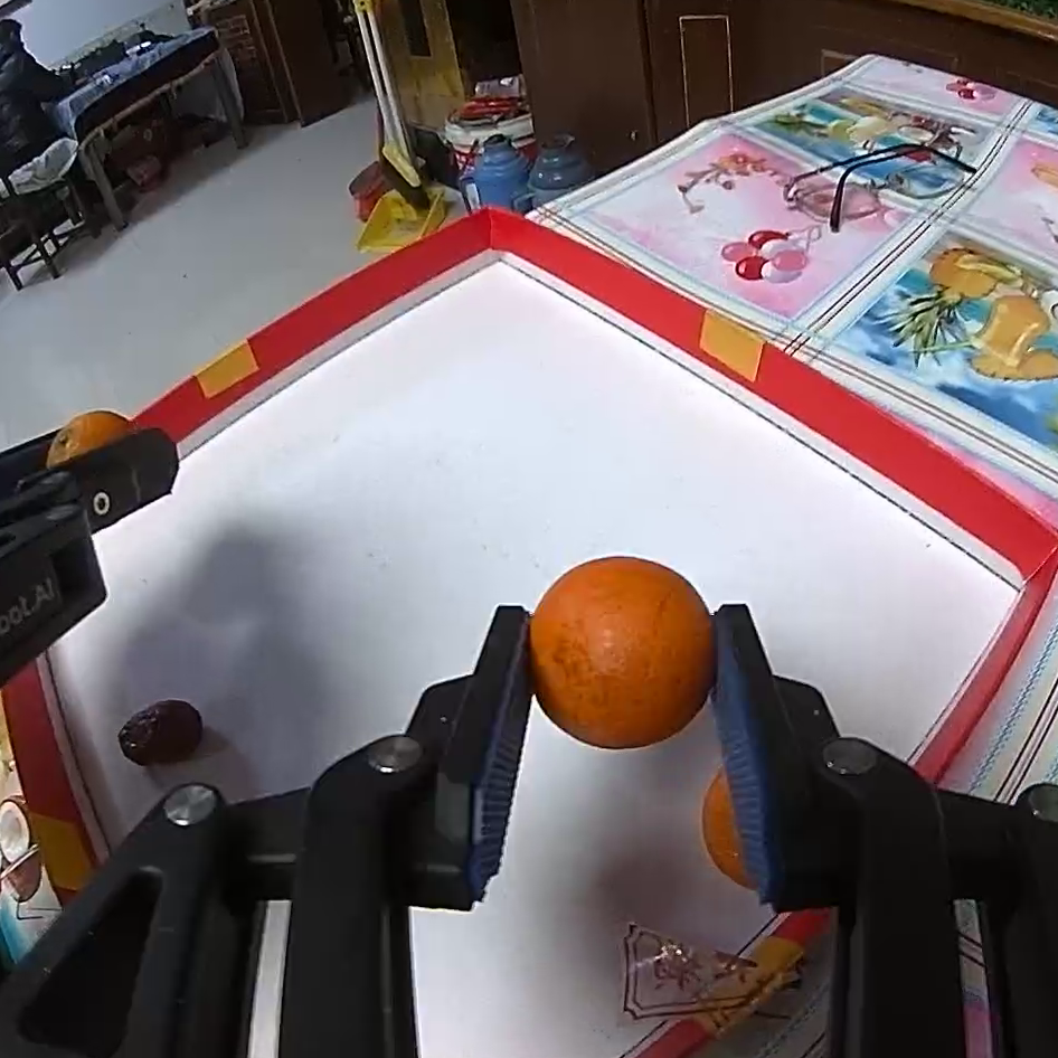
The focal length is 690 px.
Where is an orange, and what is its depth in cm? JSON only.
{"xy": [621, 633], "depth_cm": 10.0}
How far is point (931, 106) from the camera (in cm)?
41.3
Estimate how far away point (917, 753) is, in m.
0.15
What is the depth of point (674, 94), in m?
1.30
